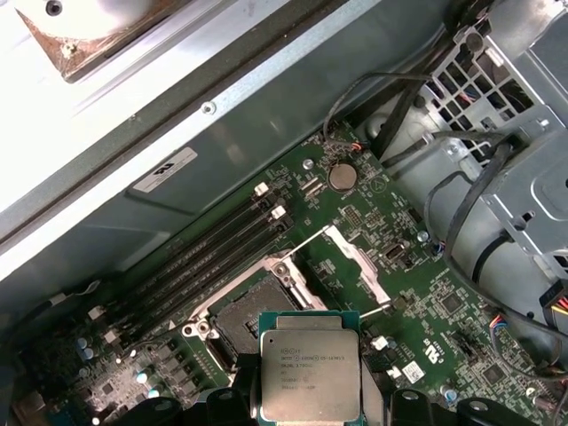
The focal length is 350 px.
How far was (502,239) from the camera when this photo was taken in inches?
10.36

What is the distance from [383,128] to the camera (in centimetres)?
27.6

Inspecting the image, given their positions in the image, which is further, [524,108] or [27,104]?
[27,104]

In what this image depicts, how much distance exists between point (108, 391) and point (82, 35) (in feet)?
0.93

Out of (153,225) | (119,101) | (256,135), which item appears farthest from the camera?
(119,101)

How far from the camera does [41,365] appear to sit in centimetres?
26.0

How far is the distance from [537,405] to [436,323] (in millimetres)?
90

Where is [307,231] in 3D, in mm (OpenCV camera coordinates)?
(18, 10, 263)

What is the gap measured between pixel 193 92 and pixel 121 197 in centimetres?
6.2

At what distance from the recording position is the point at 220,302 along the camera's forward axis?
0.854 feet

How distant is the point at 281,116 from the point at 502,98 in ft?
0.44

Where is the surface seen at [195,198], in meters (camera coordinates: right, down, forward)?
(-0.057, -0.012, 0.225)

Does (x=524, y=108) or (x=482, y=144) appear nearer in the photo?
(x=524, y=108)

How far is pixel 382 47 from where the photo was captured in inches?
7.89

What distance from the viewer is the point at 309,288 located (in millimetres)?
259

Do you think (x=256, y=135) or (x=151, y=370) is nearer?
(x=256, y=135)

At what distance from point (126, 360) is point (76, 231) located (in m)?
0.15

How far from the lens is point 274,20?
0.387 ft

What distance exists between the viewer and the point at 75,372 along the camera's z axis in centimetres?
26.1

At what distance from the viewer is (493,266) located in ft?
0.87

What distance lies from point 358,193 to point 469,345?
0.14 m

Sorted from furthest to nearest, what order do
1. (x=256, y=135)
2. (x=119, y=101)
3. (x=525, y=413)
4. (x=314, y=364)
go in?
(x=119, y=101) > (x=525, y=413) > (x=256, y=135) > (x=314, y=364)

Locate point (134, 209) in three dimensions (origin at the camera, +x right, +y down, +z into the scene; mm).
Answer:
(-74, -4, 173)
